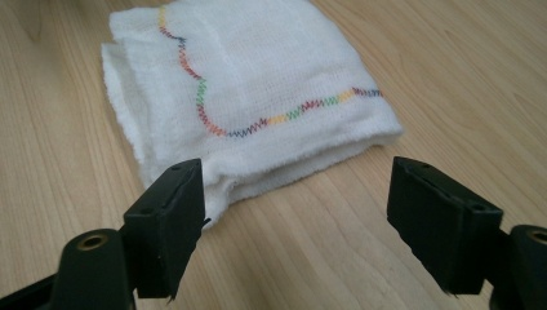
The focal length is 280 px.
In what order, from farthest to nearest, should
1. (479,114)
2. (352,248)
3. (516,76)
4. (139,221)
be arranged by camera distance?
(516,76)
(479,114)
(352,248)
(139,221)

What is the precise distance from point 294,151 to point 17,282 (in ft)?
0.447

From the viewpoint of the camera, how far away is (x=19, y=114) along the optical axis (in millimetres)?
155

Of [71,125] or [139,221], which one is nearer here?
[139,221]

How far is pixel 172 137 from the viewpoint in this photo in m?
0.135

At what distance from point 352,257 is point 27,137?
18.3cm

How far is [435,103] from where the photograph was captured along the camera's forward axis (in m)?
0.201

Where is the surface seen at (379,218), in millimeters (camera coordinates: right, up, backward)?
(59, -35, -155)

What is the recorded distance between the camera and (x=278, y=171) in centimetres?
15.2

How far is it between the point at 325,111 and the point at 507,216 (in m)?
0.127

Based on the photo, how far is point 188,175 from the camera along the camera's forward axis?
84mm

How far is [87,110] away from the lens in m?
0.162

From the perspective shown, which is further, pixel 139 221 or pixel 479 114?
pixel 479 114

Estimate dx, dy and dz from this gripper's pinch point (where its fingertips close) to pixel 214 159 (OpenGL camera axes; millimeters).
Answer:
(-38, 4, -28)

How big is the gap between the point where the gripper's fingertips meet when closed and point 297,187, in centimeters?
4.6

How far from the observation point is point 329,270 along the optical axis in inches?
5.46

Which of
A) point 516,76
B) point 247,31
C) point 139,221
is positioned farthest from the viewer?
point 516,76

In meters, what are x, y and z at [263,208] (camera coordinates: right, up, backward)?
(-0.005, -0.028, -0.149)

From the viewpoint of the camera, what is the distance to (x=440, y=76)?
214 millimetres

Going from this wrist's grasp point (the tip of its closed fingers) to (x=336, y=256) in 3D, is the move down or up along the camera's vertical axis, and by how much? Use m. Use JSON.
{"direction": "down", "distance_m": 0.045}

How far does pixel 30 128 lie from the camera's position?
0.152 m

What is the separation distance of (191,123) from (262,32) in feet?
0.233

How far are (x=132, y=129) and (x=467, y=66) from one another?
25.0 cm

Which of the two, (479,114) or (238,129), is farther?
(479,114)

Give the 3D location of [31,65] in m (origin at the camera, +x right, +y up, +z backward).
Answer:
(-0.148, 0.055, -0.171)

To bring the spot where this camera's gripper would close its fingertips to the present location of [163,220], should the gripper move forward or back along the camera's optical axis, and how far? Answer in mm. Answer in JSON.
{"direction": "back", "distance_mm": 48}

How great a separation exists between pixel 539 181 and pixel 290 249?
17.2cm
